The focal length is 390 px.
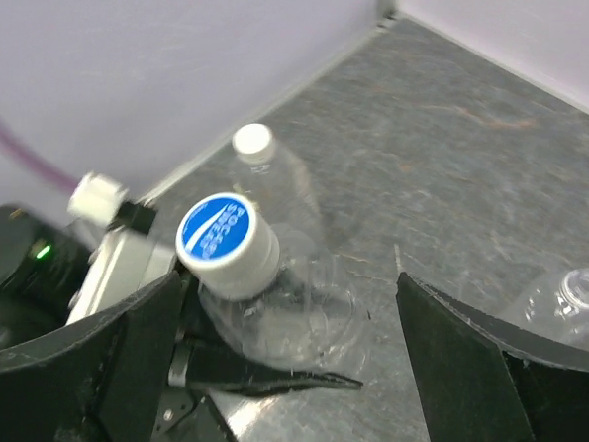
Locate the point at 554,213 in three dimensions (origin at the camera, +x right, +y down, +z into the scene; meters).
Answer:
(0.365, -0.010, 0.537)

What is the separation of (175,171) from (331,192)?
1.007 feet

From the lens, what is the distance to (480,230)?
54.7cm

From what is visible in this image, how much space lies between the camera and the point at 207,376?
195 millimetres

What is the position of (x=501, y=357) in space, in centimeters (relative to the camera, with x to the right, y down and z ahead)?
(4.1, 2.7, 7.5)

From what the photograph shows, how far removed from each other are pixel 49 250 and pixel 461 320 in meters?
0.207

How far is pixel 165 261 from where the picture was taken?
16.4cm

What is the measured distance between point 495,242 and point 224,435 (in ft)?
1.459

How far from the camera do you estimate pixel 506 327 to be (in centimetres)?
9.2

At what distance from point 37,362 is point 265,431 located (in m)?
0.474

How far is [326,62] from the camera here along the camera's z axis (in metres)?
0.780

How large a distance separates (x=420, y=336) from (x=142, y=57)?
0.611 m

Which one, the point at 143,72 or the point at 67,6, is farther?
the point at 143,72

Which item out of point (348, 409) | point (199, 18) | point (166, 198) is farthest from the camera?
point (166, 198)

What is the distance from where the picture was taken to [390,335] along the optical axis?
1.656 ft

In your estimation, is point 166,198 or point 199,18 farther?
point 166,198

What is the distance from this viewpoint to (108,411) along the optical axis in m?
0.089

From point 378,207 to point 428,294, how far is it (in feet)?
1.602

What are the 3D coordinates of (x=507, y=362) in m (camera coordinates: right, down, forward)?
(0.041, 0.027, 0.073)

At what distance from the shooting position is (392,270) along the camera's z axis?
1.789 feet

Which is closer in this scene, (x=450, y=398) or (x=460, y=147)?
(x=450, y=398)

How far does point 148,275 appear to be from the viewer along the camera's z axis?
0.525 feet

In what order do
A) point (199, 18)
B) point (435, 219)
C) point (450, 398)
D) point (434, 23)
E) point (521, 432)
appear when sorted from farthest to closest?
point (434, 23) > point (199, 18) > point (435, 219) > point (450, 398) > point (521, 432)
